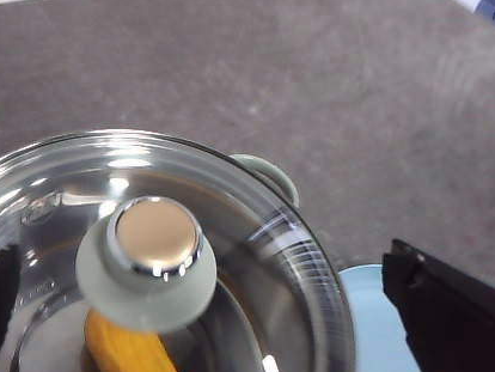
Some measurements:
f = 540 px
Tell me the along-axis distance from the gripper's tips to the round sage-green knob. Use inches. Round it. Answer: 4 inches
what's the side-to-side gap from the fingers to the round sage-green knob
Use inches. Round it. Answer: 1 inch to the left
